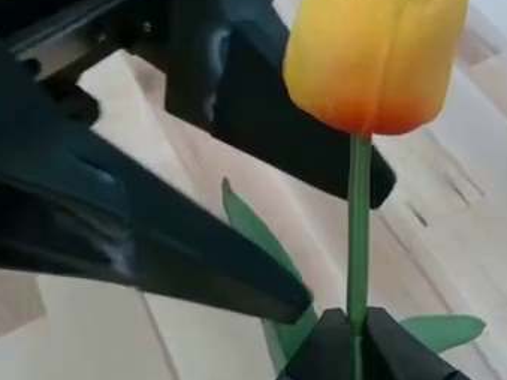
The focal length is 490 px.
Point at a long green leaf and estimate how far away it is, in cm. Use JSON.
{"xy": [446, 331], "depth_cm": 21.6}
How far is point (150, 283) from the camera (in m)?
0.10
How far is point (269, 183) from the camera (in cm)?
25.7
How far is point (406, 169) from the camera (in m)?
0.26
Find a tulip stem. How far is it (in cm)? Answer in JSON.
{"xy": [359, 166], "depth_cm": 10.0}
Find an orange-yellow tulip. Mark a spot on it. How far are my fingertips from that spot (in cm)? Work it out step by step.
Where the fingertips would meet: pixel (355, 334), depth ≈ 10.9 cm
Orange-yellow tulip: pixel (377, 30), depth ≈ 8.4 cm
Forward = object depth - fingertip depth = 8.4 - 10.9 = -2.5 cm
Right of the fingertips ≈ 0.2 cm
Down from the fingertips ≈ -5.7 cm
Distance = √(forward² + right² + down²) = √((-2.5)² + 0.2² + (-5.7)²) = 6.2 cm
